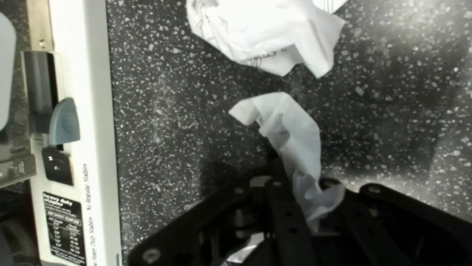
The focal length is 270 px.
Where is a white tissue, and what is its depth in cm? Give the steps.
Location: (273, 34)
Edge pixels: (202, 38), (337, 38)
Apparent size = 337 - 202 = 135 px
Actual size: about 6.1 cm
Depth = focal length * actual size / apparent size = 270 * 6.1 / 135 = 12.2 cm
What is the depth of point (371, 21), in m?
0.140
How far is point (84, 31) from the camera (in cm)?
18.3
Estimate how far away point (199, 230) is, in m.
0.094
